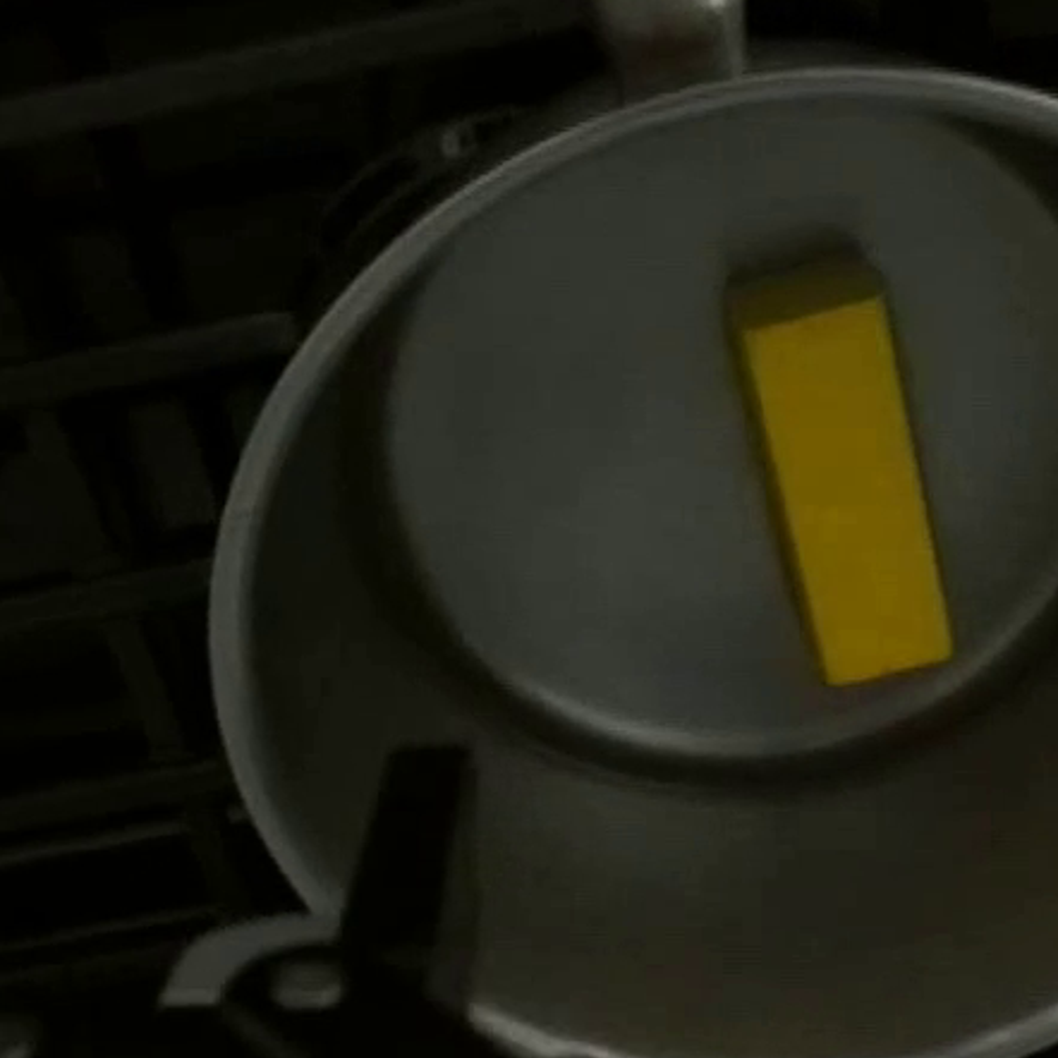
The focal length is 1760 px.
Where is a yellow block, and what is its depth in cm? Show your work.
Pixel: (848, 475)
Endpoints: (799, 266), (882, 679)
Size in pixels = √((882 − 799)² + (679 − 266)²) = 421 px
Physical size ≈ 8.4 cm
Depth = focal length × physical size / size in pixels = 1760 × 8.4 / 421 = 35.1 cm
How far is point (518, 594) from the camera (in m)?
0.375
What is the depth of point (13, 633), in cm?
38.3
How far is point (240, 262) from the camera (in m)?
0.362
